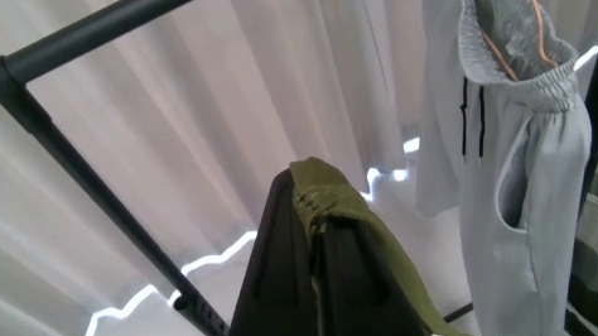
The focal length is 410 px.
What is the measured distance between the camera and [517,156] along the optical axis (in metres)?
0.421

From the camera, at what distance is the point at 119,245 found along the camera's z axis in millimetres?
1289

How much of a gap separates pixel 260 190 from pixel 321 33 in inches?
22.34

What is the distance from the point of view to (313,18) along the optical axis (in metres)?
1.148

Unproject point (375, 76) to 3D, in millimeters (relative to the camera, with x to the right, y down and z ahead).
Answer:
(238, -284, 1332)

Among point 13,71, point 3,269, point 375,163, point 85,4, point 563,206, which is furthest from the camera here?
point 375,163

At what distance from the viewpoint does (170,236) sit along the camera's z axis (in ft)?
4.616

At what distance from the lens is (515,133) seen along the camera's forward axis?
41.8cm

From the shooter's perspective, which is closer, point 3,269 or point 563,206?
point 563,206

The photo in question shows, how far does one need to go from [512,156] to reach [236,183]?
1063 millimetres

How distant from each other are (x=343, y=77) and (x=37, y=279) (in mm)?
1173

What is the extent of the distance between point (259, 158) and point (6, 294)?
906 millimetres

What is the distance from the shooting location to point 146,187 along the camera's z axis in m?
1.244

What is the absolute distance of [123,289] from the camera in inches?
56.64

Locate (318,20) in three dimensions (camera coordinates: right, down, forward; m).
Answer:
(0.052, -0.402, 1.160)

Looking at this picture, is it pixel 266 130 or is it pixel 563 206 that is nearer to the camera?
pixel 563 206

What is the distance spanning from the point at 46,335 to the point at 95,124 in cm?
86.5

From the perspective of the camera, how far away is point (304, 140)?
1.422m

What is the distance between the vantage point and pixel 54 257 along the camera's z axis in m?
1.221

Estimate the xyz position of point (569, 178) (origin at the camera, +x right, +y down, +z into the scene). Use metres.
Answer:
(0.249, 0.011, 0.395)

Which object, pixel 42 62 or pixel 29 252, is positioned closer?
pixel 42 62

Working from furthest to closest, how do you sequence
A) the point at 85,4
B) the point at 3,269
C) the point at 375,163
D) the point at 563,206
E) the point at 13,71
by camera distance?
1. the point at 375,163
2. the point at 3,269
3. the point at 85,4
4. the point at 563,206
5. the point at 13,71

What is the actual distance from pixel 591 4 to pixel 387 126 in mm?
875
